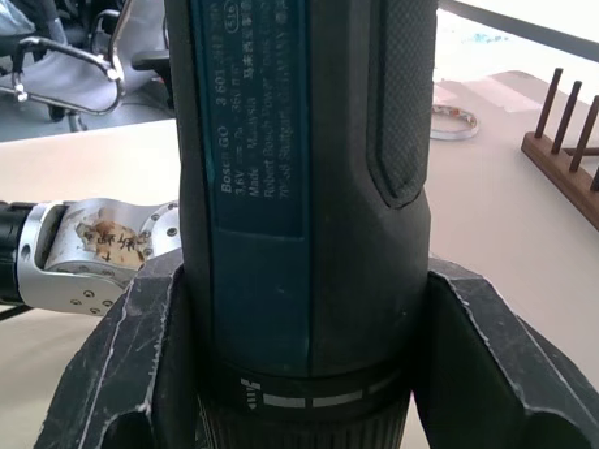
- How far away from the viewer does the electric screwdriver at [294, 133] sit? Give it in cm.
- It's roughly 6.1 centimeters from the lens.
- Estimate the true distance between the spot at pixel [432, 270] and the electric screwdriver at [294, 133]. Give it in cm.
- Best guess: 3.6 centimeters.
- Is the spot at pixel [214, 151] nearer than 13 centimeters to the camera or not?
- Yep
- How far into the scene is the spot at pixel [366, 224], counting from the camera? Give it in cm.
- I'd say 6.6 centimeters.
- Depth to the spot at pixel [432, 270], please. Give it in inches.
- Somewhere near 3.3 inches.
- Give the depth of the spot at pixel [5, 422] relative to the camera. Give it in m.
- That's 0.291 meters.
